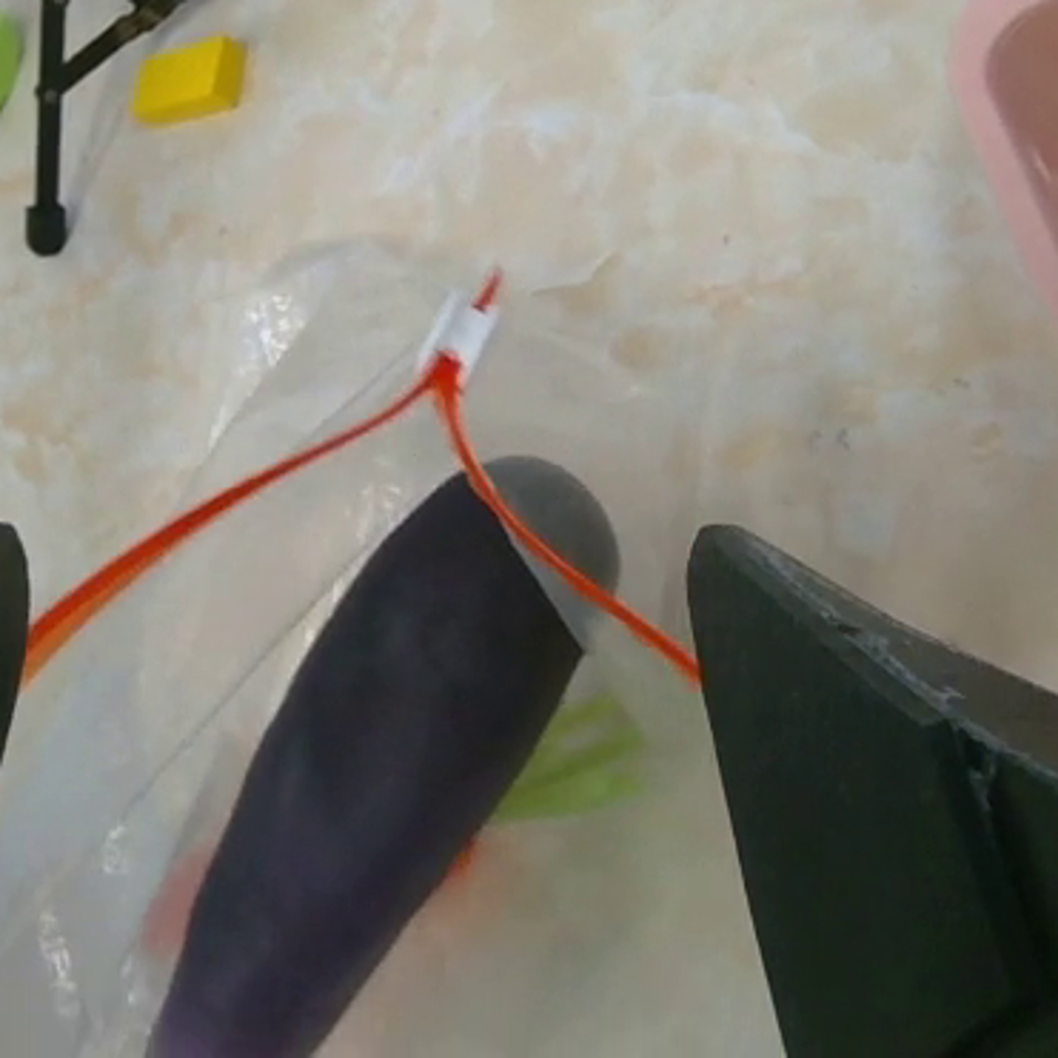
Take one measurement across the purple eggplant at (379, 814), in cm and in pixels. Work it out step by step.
Actual size ≈ 4.8 cm
Endpoints: (263, 737), (453, 863)
Size in the image = sqrt((453 - 263)^2 + (863 - 737)^2) = 228 px
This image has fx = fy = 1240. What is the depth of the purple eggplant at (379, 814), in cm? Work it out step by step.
Depth = focal length * actual size / size in the image = 1240 * 4.8 / 228 = 26.1 cm
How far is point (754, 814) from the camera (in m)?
0.12
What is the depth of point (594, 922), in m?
0.29
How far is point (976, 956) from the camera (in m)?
0.08
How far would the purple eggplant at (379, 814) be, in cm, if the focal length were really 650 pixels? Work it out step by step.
Depth = focal length * actual size / size in the image = 650 * 4.8 / 228 = 13.7 cm
